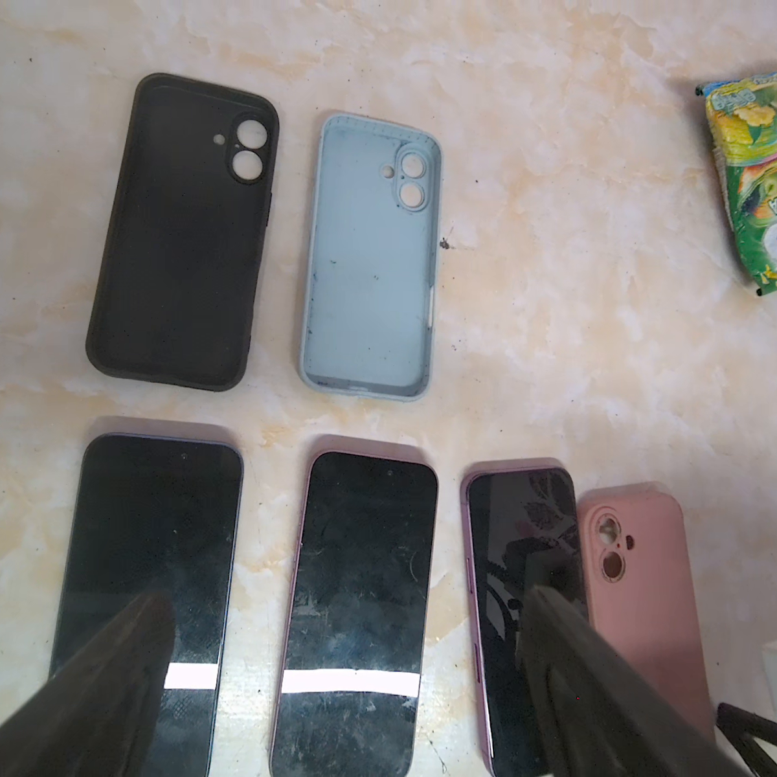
How far to the left or right of where the gripper is pointing is the empty black case @ (179, 235)?
Answer: left by 3 in
left/right + up/down from the tool axis to the empty blue case @ (371, 263)
Answer: right by 1 in and up by 1 in
What's the distance to the empty blue case @ (371, 263) from the camera position?
Answer: about 10 in
How far should the end effector advance along its axis to be level with the empty black case @ (179, 235)?
Answer: about 7 in
